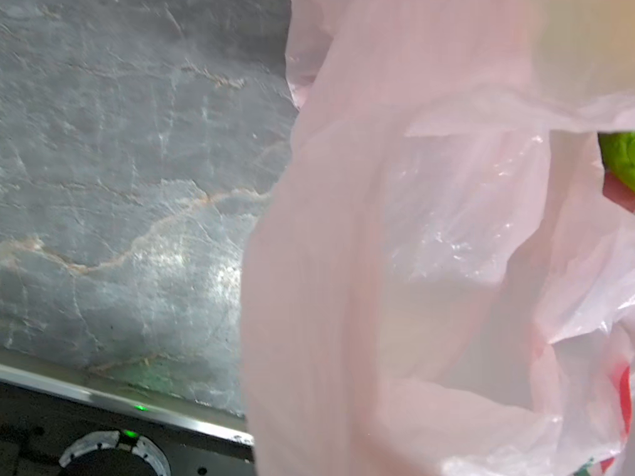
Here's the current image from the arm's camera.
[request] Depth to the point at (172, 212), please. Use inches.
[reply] The depth is 9.9 inches.
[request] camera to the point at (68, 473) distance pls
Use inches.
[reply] Around 10.0 inches.
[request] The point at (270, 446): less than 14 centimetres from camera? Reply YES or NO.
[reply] YES.
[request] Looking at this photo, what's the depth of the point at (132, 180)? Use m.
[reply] 0.243 metres, roughly.
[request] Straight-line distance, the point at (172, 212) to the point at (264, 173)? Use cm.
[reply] Somewhere around 5.9 centimetres.
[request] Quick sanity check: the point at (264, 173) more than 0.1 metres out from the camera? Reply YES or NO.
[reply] YES.
